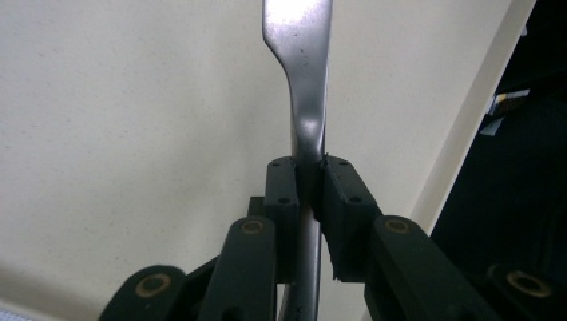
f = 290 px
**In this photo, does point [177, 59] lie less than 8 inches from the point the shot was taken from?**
yes

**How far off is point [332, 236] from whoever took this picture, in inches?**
3.3 inches

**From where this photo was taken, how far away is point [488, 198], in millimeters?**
248 millimeters

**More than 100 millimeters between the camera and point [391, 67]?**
yes

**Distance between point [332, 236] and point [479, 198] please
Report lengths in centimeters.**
22.4 centimeters

